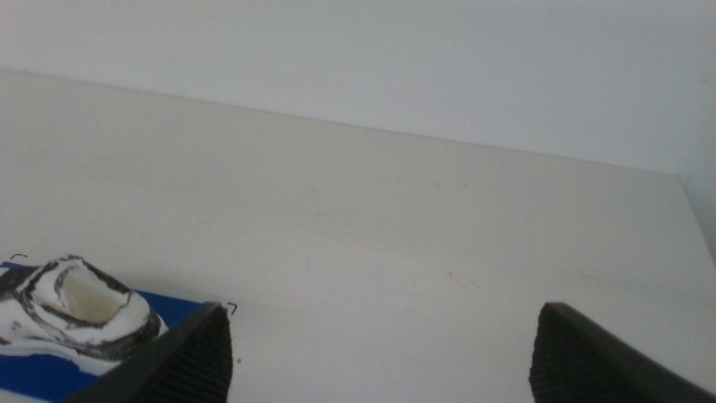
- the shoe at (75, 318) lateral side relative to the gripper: left
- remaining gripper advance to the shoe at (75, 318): 174 millimetres
